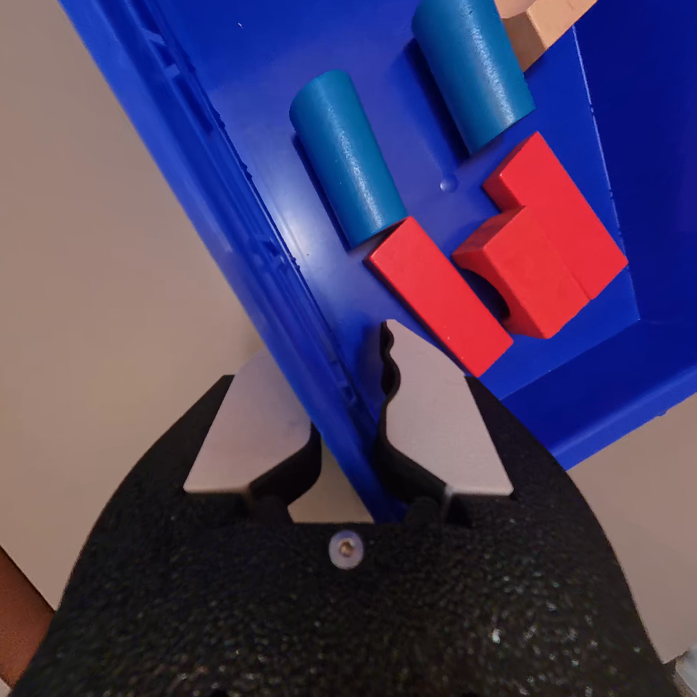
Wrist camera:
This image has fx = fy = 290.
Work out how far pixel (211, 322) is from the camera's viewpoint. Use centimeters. 15.1
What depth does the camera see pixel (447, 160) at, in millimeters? 152
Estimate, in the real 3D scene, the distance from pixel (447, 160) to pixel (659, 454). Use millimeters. 267
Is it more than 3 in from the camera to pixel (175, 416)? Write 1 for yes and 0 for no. 1
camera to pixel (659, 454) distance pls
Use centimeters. 22.3
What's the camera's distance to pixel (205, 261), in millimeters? 146
